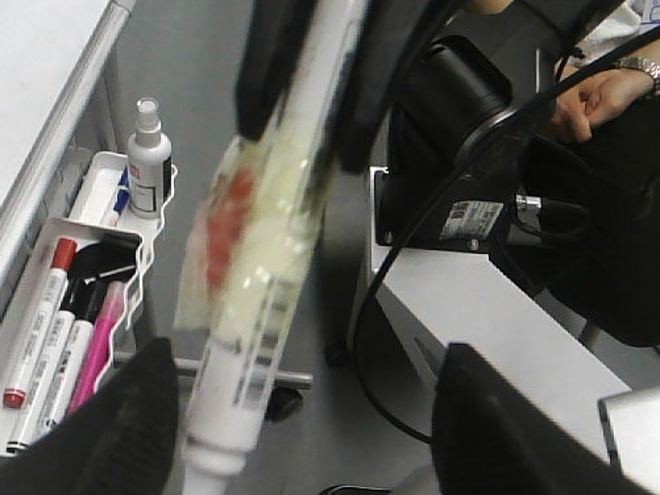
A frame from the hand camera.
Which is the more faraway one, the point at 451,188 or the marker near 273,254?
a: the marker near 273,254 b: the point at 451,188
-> b
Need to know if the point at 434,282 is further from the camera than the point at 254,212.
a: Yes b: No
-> a
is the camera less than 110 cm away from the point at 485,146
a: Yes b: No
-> a
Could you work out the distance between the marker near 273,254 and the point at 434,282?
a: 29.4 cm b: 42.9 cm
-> b
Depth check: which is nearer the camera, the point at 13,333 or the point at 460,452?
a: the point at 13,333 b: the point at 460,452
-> b
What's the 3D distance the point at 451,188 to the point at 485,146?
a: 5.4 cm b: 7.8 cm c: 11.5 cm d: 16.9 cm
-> a
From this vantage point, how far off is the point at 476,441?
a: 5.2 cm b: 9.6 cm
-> b
